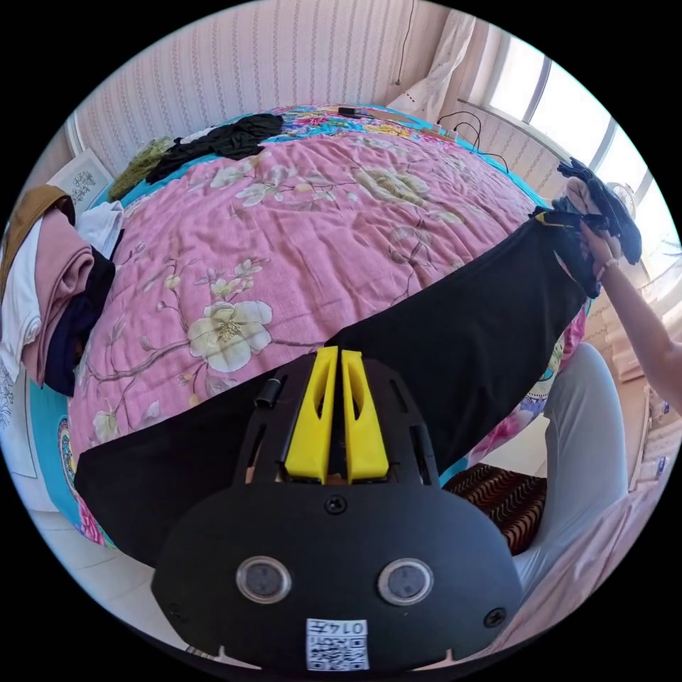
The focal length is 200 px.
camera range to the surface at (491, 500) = 27.2cm
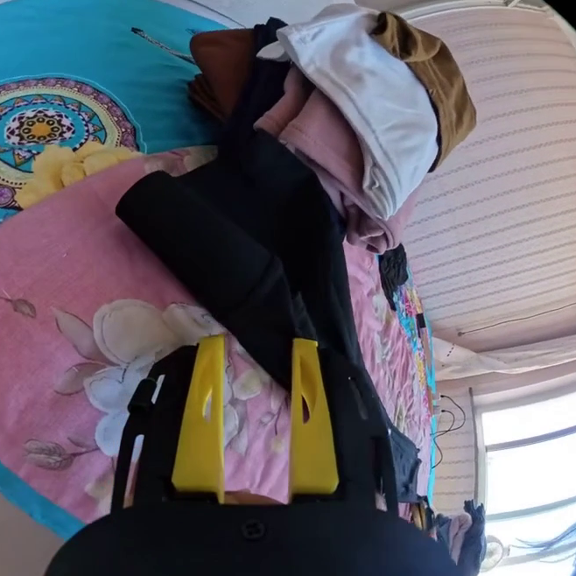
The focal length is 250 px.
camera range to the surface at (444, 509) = 106.7cm
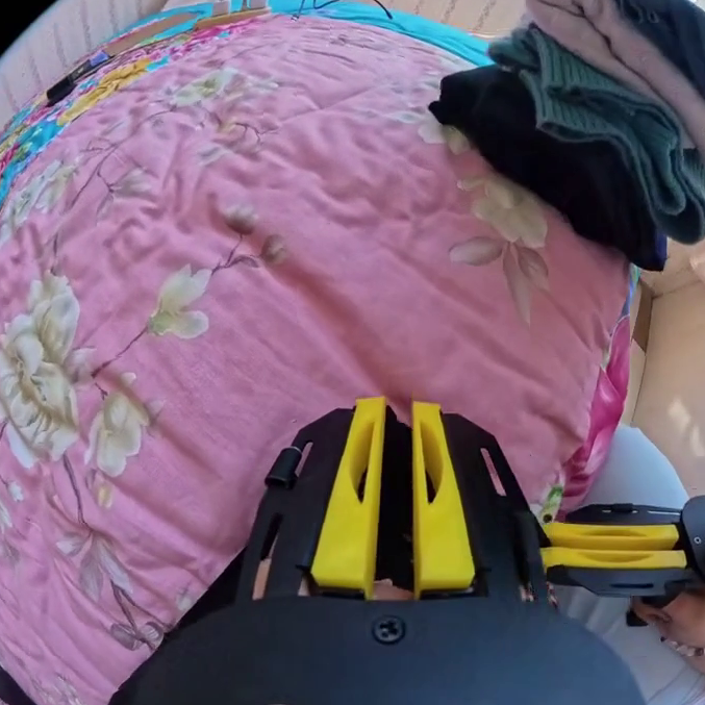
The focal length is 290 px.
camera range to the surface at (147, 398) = 15.3cm
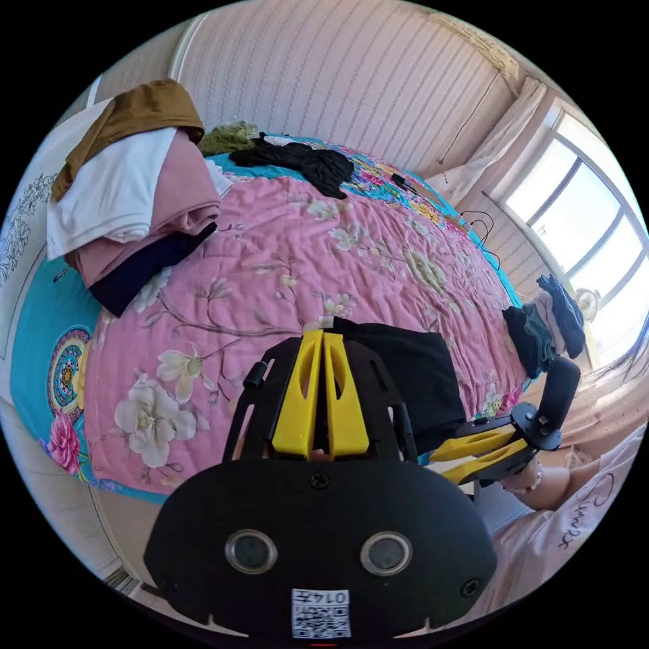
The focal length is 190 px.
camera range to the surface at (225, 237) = 31.5cm
